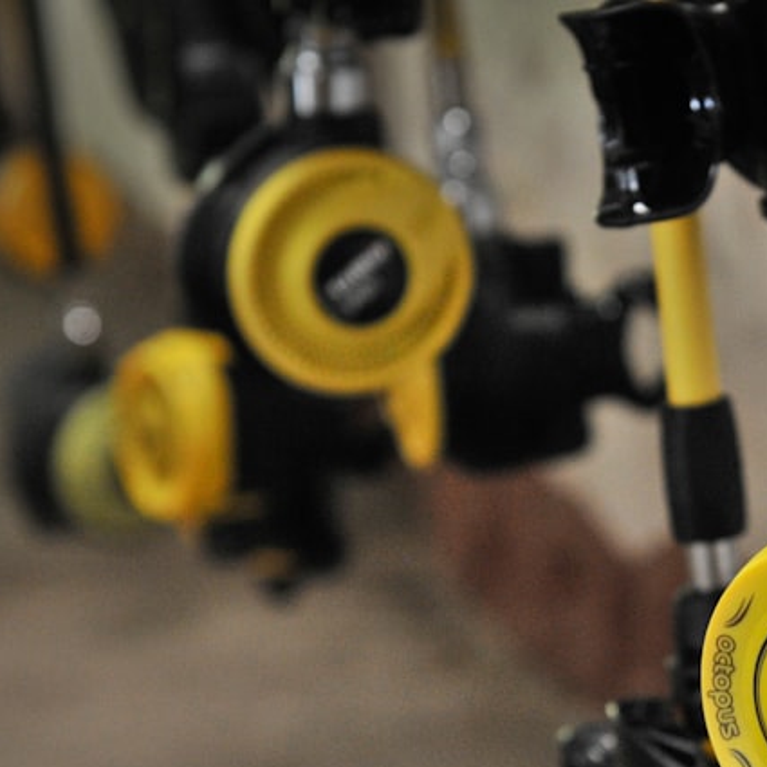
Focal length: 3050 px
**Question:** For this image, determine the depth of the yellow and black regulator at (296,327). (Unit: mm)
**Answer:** 815mm

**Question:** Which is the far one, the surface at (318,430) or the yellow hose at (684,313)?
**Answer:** the surface at (318,430)

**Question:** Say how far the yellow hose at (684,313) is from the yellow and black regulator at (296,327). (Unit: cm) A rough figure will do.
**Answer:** 15cm

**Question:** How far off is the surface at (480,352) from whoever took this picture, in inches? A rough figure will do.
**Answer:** 37in

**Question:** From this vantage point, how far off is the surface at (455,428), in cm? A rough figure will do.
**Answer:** 93cm

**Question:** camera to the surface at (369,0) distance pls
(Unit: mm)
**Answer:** 802mm

